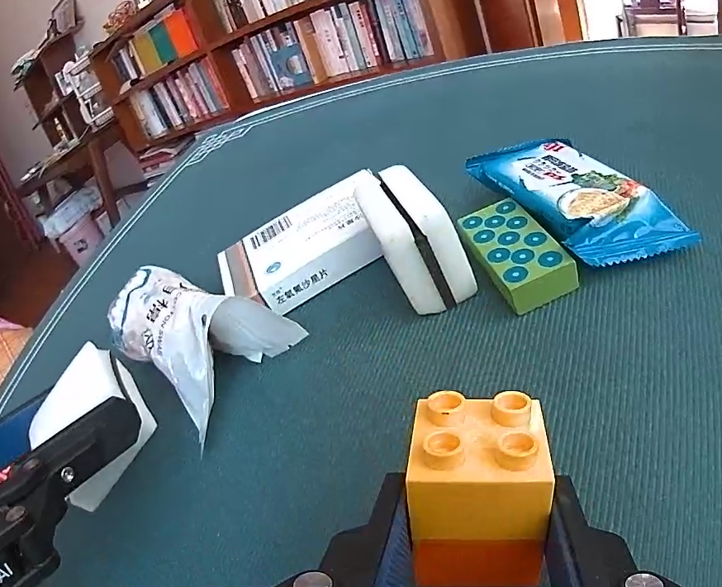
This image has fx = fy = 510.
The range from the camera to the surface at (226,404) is 0.226 m.
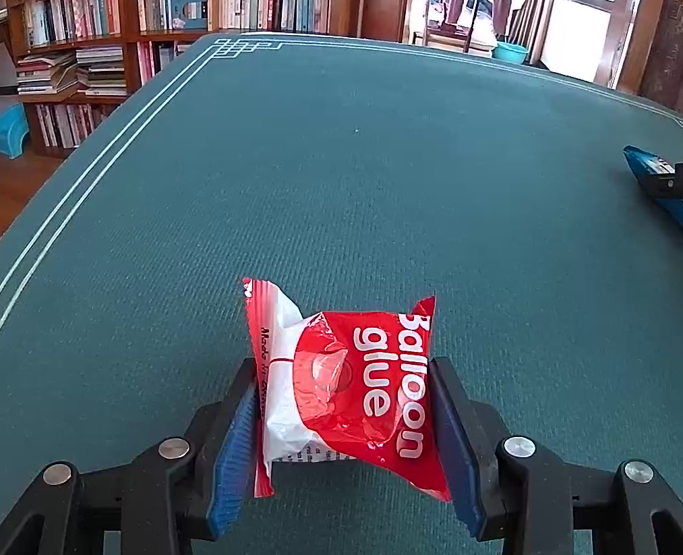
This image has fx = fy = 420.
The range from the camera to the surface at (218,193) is 0.225 m.
